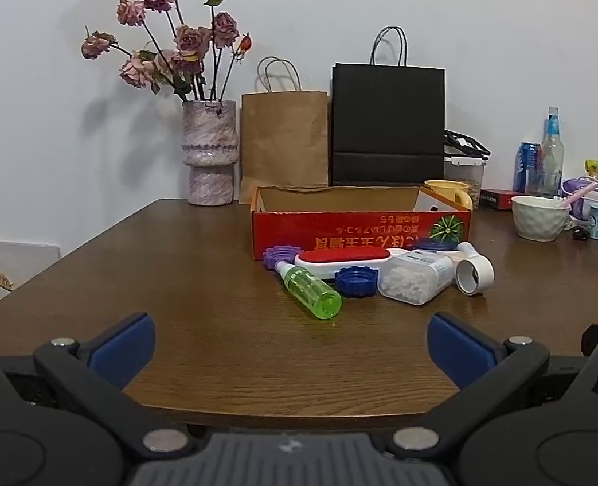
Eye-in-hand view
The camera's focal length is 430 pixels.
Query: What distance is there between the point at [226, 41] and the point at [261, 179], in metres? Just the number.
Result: 0.332
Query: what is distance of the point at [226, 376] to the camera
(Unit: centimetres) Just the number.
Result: 33.6
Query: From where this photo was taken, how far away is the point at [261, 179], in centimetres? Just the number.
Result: 99.5
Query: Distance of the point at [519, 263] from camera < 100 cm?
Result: Yes
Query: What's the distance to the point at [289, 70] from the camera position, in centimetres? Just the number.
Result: 98.0
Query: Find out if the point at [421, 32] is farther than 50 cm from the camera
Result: Yes
